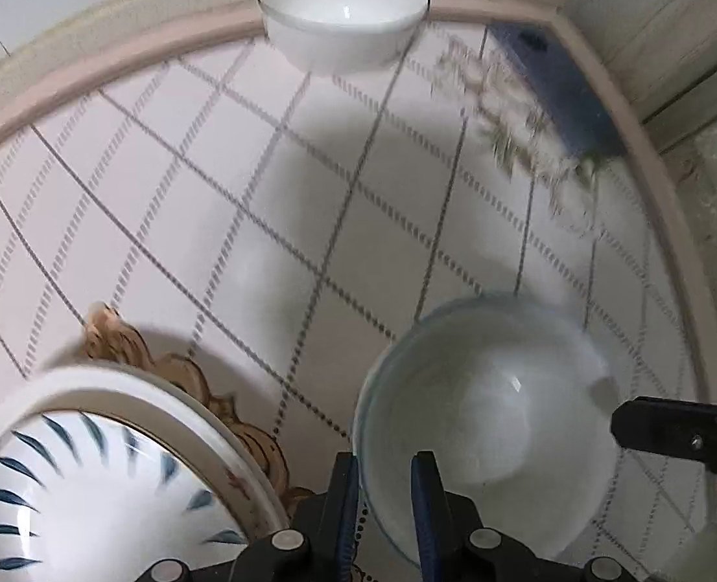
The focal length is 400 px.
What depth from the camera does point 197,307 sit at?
8.17 inches

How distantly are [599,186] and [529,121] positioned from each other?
0.245 ft

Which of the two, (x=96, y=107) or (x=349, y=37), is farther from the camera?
(x=96, y=107)

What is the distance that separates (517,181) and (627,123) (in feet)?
0.588

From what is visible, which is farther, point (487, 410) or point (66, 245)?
point (66, 245)

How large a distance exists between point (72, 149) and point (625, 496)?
1.560 ft

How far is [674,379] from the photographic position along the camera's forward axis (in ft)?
0.775

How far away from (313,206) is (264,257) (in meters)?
0.042

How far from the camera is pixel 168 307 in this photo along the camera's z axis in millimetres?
205

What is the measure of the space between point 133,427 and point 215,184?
0.148 m

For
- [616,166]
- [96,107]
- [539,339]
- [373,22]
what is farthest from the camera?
[616,166]

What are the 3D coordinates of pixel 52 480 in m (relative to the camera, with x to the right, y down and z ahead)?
(-0.171, 0.092, 0.150)

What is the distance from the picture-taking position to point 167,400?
0.157 m

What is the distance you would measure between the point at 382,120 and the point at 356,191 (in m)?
0.061

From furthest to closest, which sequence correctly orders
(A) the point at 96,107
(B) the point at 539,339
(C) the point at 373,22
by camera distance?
(A) the point at 96,107 > (C) the point at 373,22 > (B) the point at 539,339

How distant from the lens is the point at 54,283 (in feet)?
0.655

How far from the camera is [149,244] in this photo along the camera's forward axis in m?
0.213

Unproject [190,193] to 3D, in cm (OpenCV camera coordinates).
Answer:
(-10.2, -6.2, 22.4)

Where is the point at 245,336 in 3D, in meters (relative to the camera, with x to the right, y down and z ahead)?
(-0.061, 0.023, 0.207)

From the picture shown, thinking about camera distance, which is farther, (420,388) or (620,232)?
(620,232)

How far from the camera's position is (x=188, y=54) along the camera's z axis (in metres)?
0.254

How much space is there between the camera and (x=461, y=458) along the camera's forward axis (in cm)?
16.3

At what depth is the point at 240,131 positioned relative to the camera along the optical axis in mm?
239
